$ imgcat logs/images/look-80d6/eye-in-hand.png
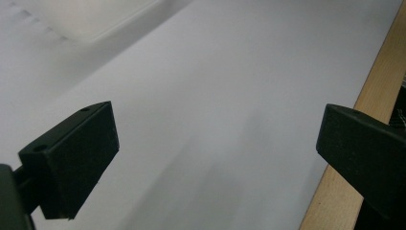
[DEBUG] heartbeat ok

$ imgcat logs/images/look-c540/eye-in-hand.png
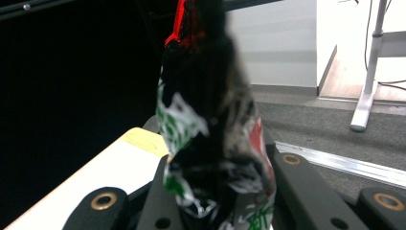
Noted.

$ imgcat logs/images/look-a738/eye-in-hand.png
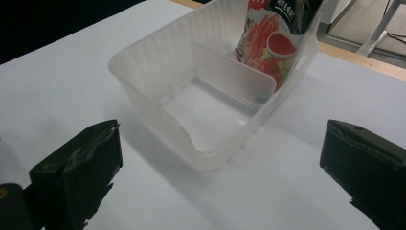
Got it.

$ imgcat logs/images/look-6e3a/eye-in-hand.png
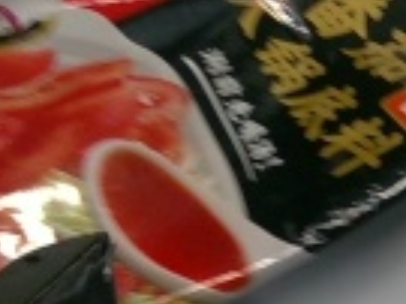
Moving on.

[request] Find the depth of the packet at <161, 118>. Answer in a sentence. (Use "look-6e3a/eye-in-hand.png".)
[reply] The packet at <161, 118> is at a depth of 16.9 centimetres.
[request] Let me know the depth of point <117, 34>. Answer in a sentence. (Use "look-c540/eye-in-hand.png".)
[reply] Point <117, 34> sits 112.3 centimetres from the camera.
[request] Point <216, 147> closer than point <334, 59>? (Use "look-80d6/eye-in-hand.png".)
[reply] yes
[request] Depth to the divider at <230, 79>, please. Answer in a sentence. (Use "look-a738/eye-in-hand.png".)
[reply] From the look of it, the divider at <230, 79> is 26.5 centimetres from the camera.
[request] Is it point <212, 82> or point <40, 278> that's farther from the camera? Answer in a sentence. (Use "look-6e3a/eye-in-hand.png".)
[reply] In terms of distance to the camera, between point <212, 82> and point <40, 278> the larger belongs to point <212, 82>.
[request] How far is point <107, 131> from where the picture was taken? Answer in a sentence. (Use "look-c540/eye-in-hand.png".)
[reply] The distance between the camera and point <107, 131> comes out to 116.0 centimetres.
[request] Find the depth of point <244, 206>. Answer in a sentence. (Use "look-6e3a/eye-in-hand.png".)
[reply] Point <244, 206> appears at a camera distance of 15.0 centimetres.
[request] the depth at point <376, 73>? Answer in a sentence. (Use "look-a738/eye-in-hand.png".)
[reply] The camera sees point <376, 73> at a depth of 29.4 centimetres.
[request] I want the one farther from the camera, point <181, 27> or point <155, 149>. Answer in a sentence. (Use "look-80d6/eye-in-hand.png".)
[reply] As for point <181, 27> and point <155, 149>, the farther away is point <181, 27>.
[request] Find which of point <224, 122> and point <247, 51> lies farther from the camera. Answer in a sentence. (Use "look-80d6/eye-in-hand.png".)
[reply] Comparing how far point <224, 122> and point <247, 51> are from the camera, the farther is point <247, 51>.
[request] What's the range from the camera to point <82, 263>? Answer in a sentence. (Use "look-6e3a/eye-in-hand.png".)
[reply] Measured from the camera, point <82, 263> is 8.8 centimetres away.
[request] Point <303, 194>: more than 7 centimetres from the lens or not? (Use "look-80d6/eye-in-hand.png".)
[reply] yes
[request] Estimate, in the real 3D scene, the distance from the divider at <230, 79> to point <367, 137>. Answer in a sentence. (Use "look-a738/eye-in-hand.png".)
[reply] In the real scene, the divider at <230, 79> and point <367, 137> are separated by 20.2 centimetres, point to point.
